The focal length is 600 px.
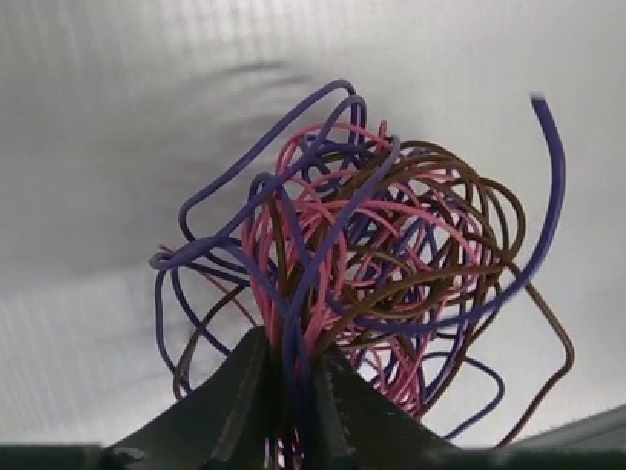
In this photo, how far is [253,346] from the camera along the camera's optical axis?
4.88 inches

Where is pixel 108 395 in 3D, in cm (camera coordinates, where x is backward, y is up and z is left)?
(-18.5, -5.2, 6.7)

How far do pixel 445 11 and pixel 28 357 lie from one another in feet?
0.519

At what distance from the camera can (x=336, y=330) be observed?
131 mm

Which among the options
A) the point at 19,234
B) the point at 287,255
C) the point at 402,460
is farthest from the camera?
the point at 19,234

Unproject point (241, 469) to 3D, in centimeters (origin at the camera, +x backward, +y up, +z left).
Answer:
(-8.0, -3.2, 1.0)

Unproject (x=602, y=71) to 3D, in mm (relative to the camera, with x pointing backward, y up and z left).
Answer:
(-199, 52, -92)

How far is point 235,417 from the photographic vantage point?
8.6cm

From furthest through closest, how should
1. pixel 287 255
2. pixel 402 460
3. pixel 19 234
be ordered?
pixel 19 234 > pixel 287 255 > pixel 402 460

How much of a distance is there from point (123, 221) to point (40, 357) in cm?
5.0

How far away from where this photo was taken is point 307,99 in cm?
16.8

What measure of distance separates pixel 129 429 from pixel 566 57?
18.6 centimetres

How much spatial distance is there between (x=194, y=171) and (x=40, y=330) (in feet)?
0.215

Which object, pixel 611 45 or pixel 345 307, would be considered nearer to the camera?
pixel 345 307

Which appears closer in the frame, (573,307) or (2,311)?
(2,311)

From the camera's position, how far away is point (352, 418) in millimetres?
86

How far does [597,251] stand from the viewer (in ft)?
0.753

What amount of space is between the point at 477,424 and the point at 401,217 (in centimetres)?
13.4

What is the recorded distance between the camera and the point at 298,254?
13.0cm

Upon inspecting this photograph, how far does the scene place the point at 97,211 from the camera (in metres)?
0.163

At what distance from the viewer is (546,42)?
189 millimetres

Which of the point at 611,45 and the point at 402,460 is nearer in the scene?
the point at 402,460

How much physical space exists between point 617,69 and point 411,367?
0.121 m
